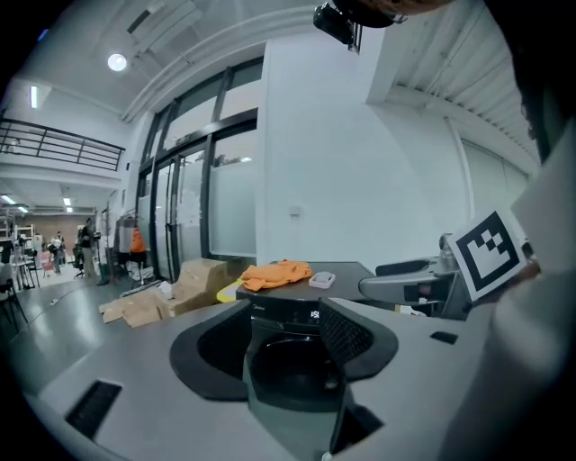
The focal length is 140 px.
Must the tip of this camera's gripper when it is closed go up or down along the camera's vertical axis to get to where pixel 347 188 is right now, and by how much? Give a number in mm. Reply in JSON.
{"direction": "up", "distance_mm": 429}

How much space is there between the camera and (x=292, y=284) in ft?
1.84

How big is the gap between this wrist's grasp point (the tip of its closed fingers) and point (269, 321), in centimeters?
44.9

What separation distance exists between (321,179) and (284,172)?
0.35 metres

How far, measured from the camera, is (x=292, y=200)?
122.2 cm

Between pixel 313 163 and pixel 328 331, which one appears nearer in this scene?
pixel 328 331

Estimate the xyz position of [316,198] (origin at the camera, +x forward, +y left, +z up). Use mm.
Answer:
(1171, -259, 293)

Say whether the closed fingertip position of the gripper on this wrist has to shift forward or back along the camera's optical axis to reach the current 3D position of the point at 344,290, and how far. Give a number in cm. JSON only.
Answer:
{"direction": "forward", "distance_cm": 35.9}

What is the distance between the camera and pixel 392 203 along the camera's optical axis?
39.58 inches

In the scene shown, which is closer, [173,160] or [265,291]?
[265,291]

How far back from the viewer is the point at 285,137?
122.0 centimetres

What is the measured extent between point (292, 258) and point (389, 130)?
1611mm

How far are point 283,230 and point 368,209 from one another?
78.2 cm

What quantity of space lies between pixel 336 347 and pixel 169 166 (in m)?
3.35

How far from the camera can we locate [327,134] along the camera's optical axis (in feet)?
3.69

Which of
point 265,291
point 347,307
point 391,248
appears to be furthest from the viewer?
point 391,248

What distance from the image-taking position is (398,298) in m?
0.12

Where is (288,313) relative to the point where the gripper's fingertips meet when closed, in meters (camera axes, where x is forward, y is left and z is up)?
(0.325, 0.003, -0.236)

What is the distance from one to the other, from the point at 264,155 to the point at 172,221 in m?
2.02

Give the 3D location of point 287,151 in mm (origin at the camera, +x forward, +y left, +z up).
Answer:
(1221, -5, 784)

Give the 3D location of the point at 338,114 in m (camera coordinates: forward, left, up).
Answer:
(1.083, -0.527, 1.190)

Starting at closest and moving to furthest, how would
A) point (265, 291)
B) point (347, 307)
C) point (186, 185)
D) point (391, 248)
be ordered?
1. point (347, 307)
2. point (265, 291)
3. point (391, 248)
4. point (186, 185)

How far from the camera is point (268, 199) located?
1275 mm

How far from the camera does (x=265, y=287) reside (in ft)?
1.67

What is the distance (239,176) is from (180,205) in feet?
4.17

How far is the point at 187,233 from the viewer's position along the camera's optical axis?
1.93 m
